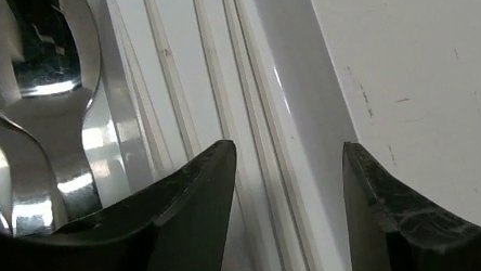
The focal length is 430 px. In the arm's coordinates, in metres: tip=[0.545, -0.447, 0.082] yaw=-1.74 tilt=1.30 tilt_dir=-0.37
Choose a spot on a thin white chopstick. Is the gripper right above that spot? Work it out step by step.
Thin white chopstick: at (186, 129)
Spot straight below the gripper: (224, 173)
Offset right in the picture ≈ -0.020 m
Offset up in the picture ≈ 0.016 m
Picture right, in the arm's axes = (cos(yaw), sin(yaw)) = (cos(-1.74), sin(-1.74)) = (-0.168, -0.986)
Picture up, in the arm's axes = (-sin(yaw), cos(yaw)) = (0.986, -0.168)
Move = offset right · picture right + offset up · picture up = -0.020 · (-0.168, -0.986) + 0.016 · (0.986, -0.168) = (0.019, 0.017) m
Target = tip + move = (0.545, -0.447) + (0.019, 0.017) = (0.564, -0.430) m
Length of the move = √(0.019² + 0.017²) = 0.025 m
Lined up (within 0.02 m)? 0.025 ≥ 0.02, so no
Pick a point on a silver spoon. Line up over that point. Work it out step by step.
Silver spoon: at (33, 55)
Spot straight below the gripper: (224, 173)
Offset right in the picture ≈ -0.080 m
Offset up in the picture ≈ 0.024 m
Picture right, in the arm's axes = (cos(yaw), sin(yaw)) = (cos(-1.74), sin(-1.74)) = (-0.168, -0.986)
Picture up, in the arm's axes = (-sin(yaw), cos(yaw)) = (0.986, -0.168)
Move = offset right · picture right + offset up · picture up = -0.080 · (-0.168, -0.986) + 0.024 · (0.986, -0.168) = (0.037, 0.075) m
Target = tip + move = (0.545, -0.447) + (0.037, 0.075) = (0.582, -0.372) m
Length of the move = √(0.037² + 0.075²) = 0.084 m
Lined up already (within 0.02 m)? 0.084 ≥ 0.02, so no
